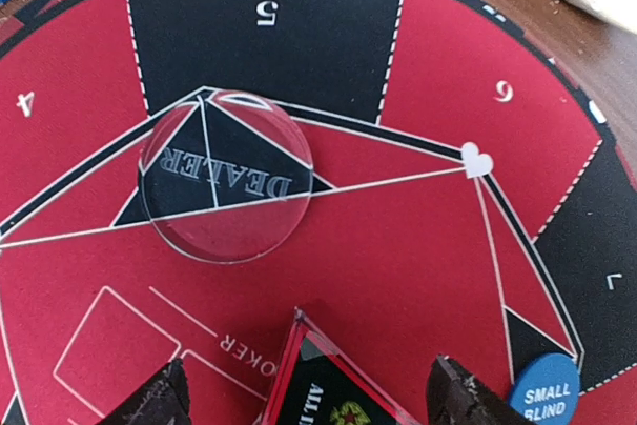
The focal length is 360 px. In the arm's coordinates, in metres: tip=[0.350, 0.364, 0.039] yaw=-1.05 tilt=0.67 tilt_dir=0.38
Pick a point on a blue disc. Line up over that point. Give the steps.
Blue disc: at (545, 395)
Spot straight below the gripper: (305, 366)
Gap right in the picture ~ 0.108 m
Gap up in the picture ~ -0.031 m
Picture right, in the arm's axes = (cos(yaw), sin(yaw)) = (cos(-1.05), sin(-1.05)) = (0.498, -0.867)
Picture up, in the arm's axes = (-sin(yaw), cos(yaw)) = (0.867, 0.498)
Move = gap right * picture right + gap up * picture up = 0.108 * (0.498, -0.867) + (-0.031) * (0.867, 0.498) = (0.027, -0.109) m
Goal = tip + move = (0.350, 0.364) + (0.027, -0.109) = (0.377, 0.255) m
Length of the move = sqrt(0.027**2 + (-0.109)**2) = 0.112 m
Already lined up (within 0.02 m)? 0.112 >= 0.02, so no
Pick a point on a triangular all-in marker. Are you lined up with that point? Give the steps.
Triangular all-in marker: at (325, 404)
Spot straight below the gripper: (305, 366)
Gap right in the picture ~ 0.007 m
Gap up in the picture ~ -0.014 m
Picture right, in the arm's axes = (cos(yaw), sin(yaw)) = (cos(-1.05), sin(-1.05)) = (0.498, -0.867)
Picture up, in the arm's axes = (-sin(yaw), cos(yaw)) = (0.867, 0.498)
Move = gap right * picture right + gap up * picture up = 0.007 * (0.498, -0.867) + (-0.014) * (0.867, 0.498) = (-0.009, -0.013) m
Goal = tip + move = (0.350, 0.364) + (-0.009, -0.013) = (0.341, 0.351) m
Length of the move = sqrt((-0.009)**2 + (-0.013)**2) = 0.016 m
Lined up (within 0.02 m)? 0.016 < 0.02, so yes
